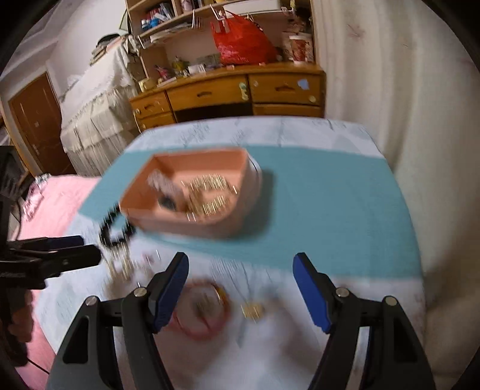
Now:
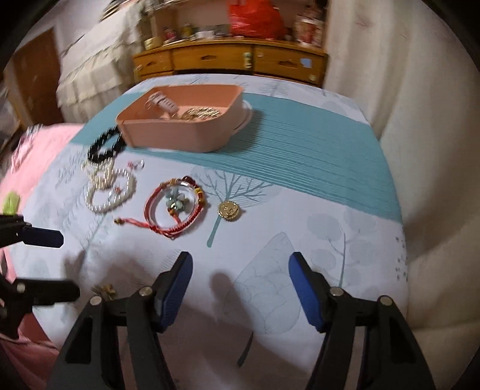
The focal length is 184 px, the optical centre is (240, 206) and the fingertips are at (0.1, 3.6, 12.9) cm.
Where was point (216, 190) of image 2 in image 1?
[237, 287]
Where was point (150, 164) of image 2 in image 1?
[166, 257]
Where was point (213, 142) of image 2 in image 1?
[228, 232]
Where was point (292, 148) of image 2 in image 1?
[311, 220]
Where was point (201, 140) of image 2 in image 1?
[214, 232]
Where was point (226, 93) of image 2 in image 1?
[231, 161]
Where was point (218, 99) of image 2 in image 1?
[223, 166]
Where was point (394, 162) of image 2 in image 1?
[414, 207]
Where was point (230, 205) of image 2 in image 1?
[254, 305]
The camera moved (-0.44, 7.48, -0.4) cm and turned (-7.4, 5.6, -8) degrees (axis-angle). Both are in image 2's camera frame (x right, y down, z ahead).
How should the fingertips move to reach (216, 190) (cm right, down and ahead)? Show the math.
Match in image 1: (237, 287)
Lens distortion: too large to triangulate
Estimated depth: about 18.8 cm
Right of the camera = (x - centre x) * depth / focal length = (216 - 240) * 18.8 / 184 = -2.5 cm
Down from the camera = (y - centre y) * depth / focal length = (190 - 206) * 18.8 / 184 = -1.6 cm
From the fingertips = (right, down, depth) - fingertips = (-2.5, -1.6, 18.8) - (0.1, 3.6, 12.9) = (-2.6, -5.2, 5.9) cm
Would the fingertips close on that exact spot? no
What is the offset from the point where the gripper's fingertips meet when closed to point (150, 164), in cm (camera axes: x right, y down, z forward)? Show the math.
Match in image 1: (166, 257)
Lens distortion: too large to triangulate
Estimated depth: about 21.2 cm
Right of the camera: about -11.6 cm
Down from the camera: about -5.4 cm
From the fingertips = (right, down, depth) - fingertips = (-11.6, -5.4, 21.2) - (0.1, 3.6, 12.9) = (-11.7, -9.0, 8.3) cm
Would the fingertips close on that exact spot? no
